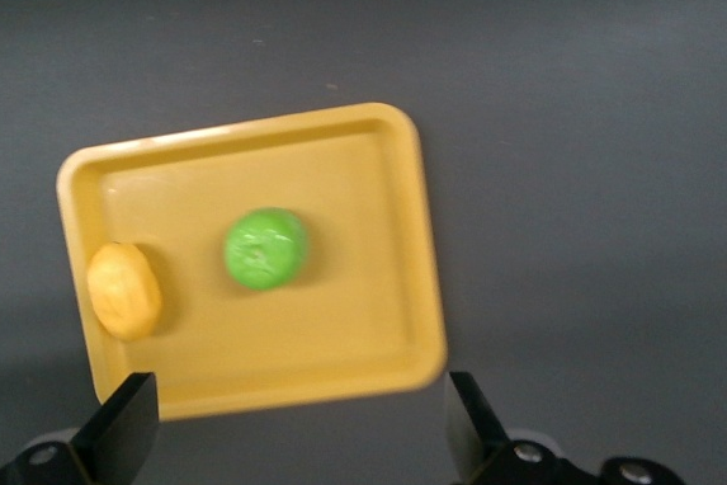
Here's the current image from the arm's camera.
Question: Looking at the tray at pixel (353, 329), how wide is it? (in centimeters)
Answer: Roughly 32.3 centimeters.

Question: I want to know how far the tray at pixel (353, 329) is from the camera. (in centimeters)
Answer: Roughly 47.6 centimeters.

